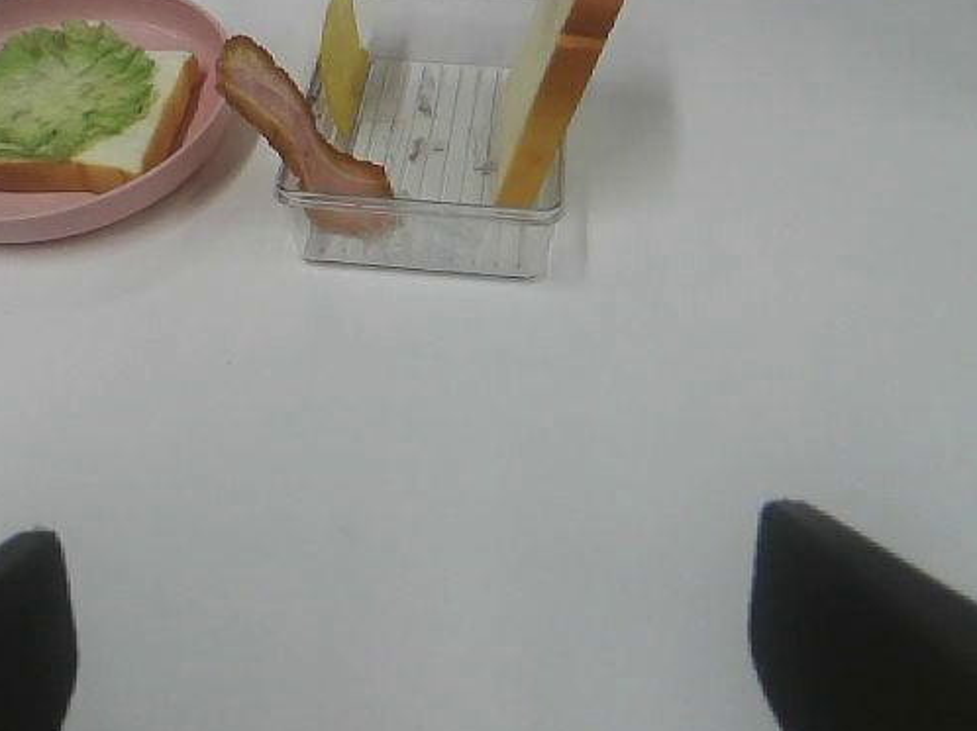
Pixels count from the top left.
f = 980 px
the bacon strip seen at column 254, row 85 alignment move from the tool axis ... 5.6 cm left, then 1.8 cm up
